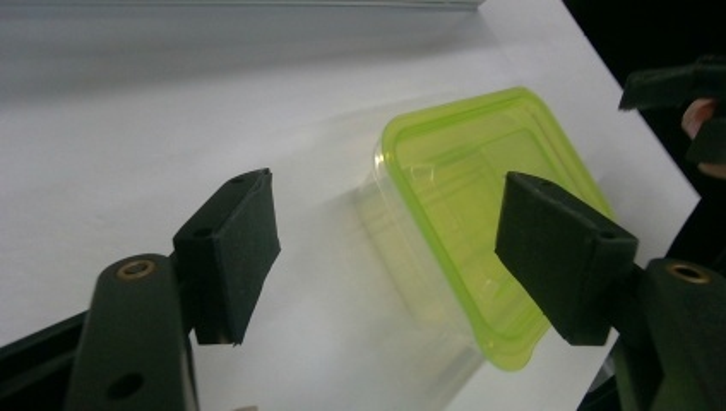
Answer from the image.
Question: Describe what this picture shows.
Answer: A gripper's two dark jaws are open above a white surface, with a clear plastic container with a yellow-green lid lying between and beneath them.

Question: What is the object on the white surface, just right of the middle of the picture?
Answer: A lidded plastic container

Question: Checking: how far is the tub located at (480, 213) from the surface at (297, 346)? Round it. Reply in plain English.
Answer: Straight-line distance, the tub located at (480, 213) to the surface at (297, 346): 15 cm.

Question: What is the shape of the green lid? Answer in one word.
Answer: Rectangular

